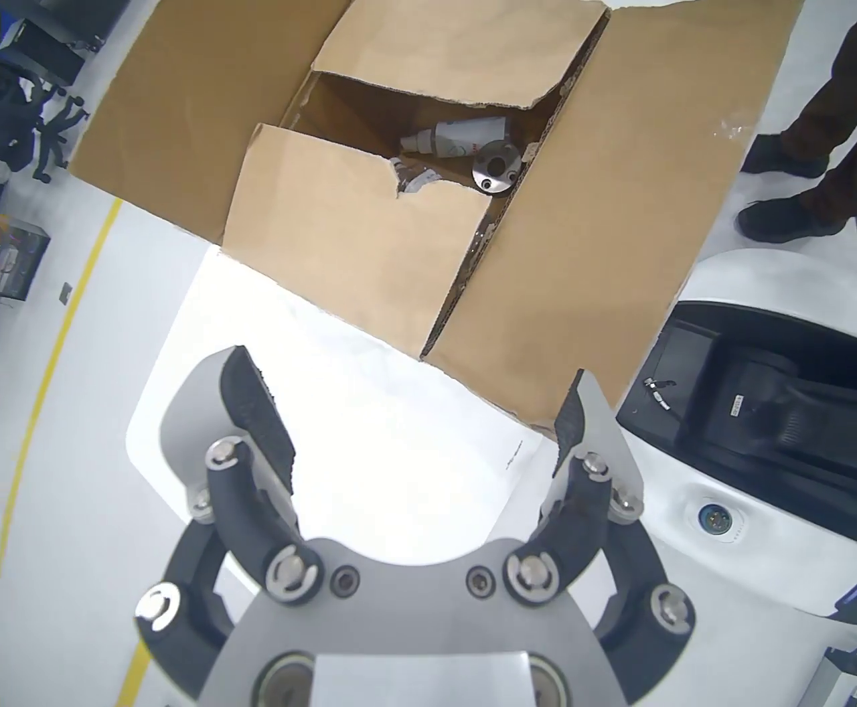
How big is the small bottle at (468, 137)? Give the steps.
Real size ≈ 13.6 cm
Opposite edges: (401, 144), (510, 133)
Apparent size = √((510 − 401)² + (144 − 133)²) = 110 px
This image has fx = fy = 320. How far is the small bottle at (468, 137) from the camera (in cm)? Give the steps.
Depth = focal length × real size ÷ apparent size = 320 × 13.6 ÷ 110 = 39.6 cm
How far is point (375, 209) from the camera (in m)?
0.24
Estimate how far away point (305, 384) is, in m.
0.45
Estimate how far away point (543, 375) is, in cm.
19.3
